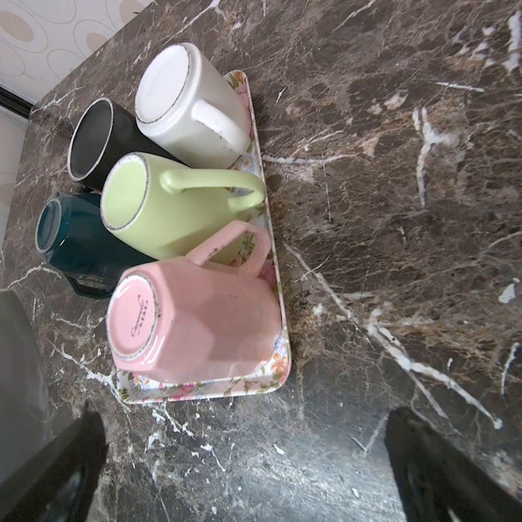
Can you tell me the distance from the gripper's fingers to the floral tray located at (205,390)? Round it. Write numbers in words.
seven inches
